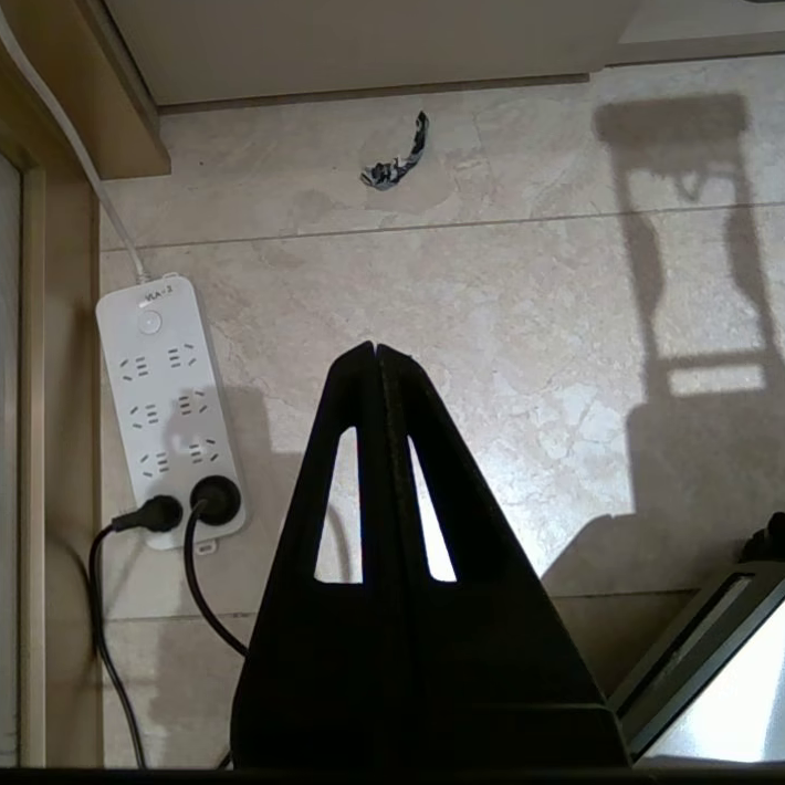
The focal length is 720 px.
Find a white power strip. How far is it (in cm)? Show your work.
Pixel: (163, 374)
Edge pixels: (142, 285), (189, 495)
Size in pixels = √((189 − 142)² + (495 − 285)²) = 215 px
Physical size ≈ 18.0 cm
Depth = focal length × physical size ÷ size in pixels = 720 × 18.0 ÷ 215 = 60.3 cm
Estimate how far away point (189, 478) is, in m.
0.579
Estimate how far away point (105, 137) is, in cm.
58.3
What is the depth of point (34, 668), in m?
0.486
